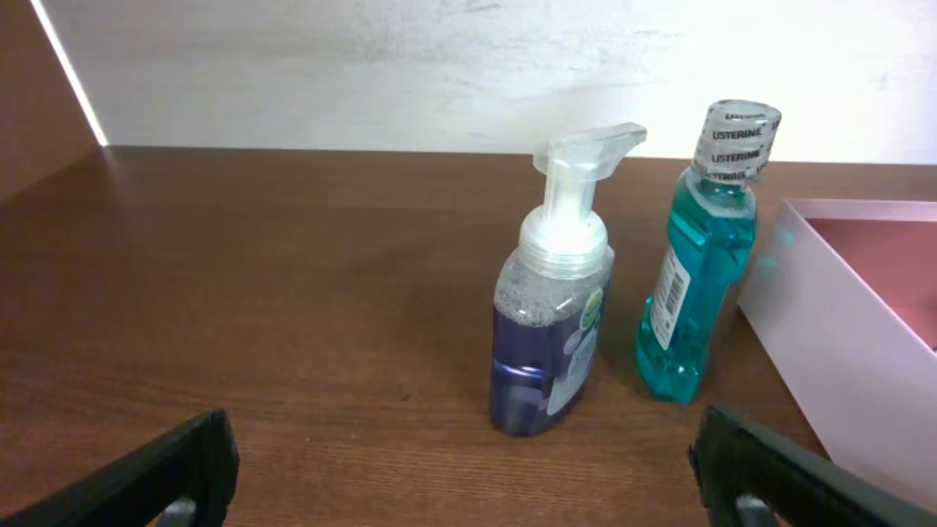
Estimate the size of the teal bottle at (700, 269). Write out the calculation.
Actual span ~ 17.2 cm
Opposite edges: (665, 398), (746, 102)
Span in the image = sqrt((746 - 665)**2 + (398 - 102)**2) = 307 px
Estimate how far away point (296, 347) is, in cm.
33.5
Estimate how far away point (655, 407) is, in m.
0.288
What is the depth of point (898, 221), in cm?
31.3
